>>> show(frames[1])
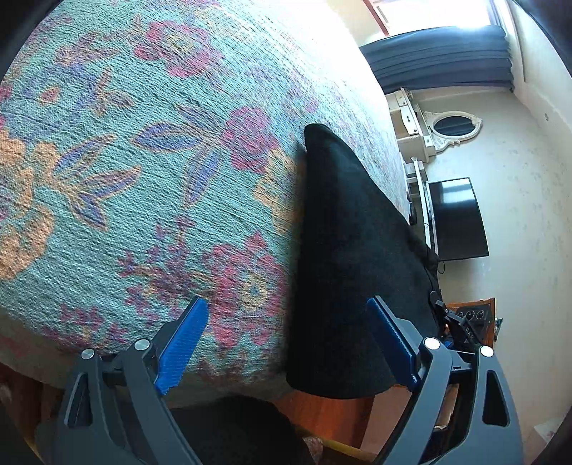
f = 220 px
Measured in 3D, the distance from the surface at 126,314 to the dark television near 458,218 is 2205mm.
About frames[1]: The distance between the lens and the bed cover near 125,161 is 67mm.
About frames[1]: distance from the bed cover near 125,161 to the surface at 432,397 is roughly 133mm
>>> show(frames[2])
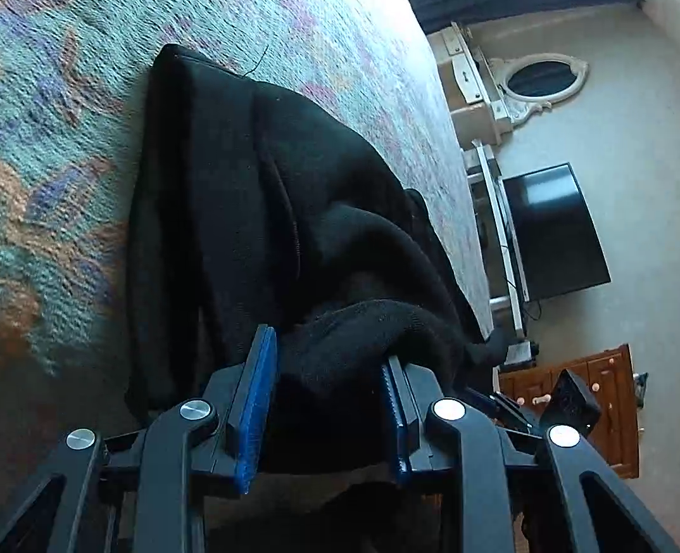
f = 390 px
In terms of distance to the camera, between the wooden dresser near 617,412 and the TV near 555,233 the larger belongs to the TV.
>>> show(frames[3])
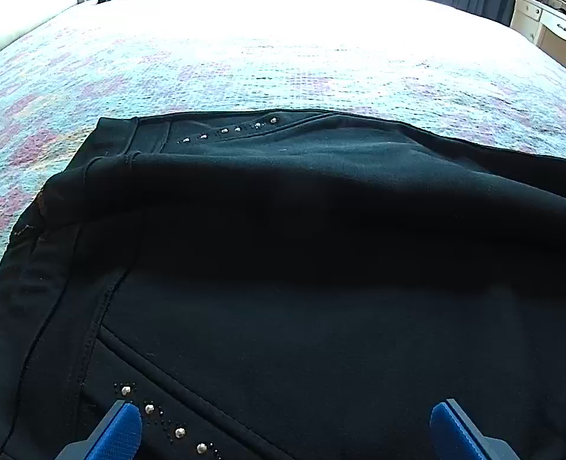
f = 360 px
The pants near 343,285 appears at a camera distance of 207mm.
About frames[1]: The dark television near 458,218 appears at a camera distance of 1558mm.
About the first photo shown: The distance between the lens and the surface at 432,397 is 40mm.
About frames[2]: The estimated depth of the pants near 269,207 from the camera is 161mm.
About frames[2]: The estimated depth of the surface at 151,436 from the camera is 68mm.
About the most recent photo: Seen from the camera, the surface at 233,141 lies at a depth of 307mm.
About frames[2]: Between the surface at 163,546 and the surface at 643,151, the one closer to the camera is the surface at 163,546.
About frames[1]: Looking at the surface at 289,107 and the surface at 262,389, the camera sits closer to the surface at 262,389.
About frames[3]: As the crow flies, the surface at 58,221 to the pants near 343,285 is 205mm.
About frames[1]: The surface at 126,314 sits 63mm from the camera.
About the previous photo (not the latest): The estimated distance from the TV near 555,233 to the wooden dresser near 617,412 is 1082mm.
